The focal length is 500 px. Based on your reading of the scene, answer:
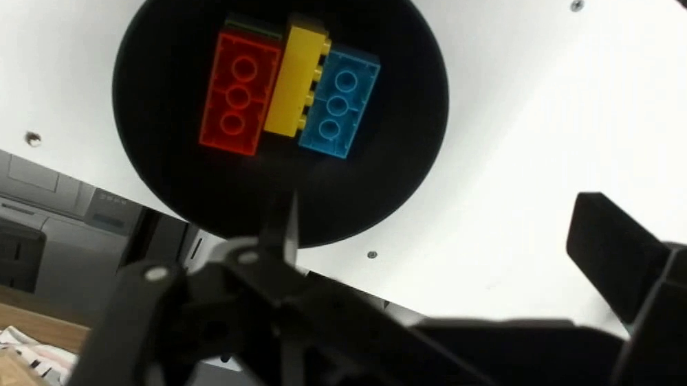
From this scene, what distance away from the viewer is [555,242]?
1.362 feet

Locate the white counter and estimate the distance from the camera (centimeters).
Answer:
(514,134), 35.3 centimeters

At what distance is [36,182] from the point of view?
103.1 cm

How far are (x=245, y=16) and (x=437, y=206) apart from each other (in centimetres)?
19.6

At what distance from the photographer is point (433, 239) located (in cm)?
40.2

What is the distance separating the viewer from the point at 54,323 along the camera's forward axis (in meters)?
0.542

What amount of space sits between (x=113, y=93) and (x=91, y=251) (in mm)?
876

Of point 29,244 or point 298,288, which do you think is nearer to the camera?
point 298,288

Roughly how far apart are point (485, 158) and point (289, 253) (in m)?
0.260

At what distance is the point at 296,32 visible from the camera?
0.264 meters

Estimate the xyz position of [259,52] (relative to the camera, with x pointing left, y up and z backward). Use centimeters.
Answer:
(4.4, 7.4, -26.4)

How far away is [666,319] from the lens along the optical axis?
8.9 centimetres

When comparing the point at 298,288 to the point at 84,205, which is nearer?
the point at 298,288

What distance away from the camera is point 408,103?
0.296 meters

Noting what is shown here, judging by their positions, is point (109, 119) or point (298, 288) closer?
point (298, 288)

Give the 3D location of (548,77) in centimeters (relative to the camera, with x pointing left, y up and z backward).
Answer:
(-13.4, 7.6, -33.0)

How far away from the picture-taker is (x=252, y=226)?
0.307 meters

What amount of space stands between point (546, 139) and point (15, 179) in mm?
1053
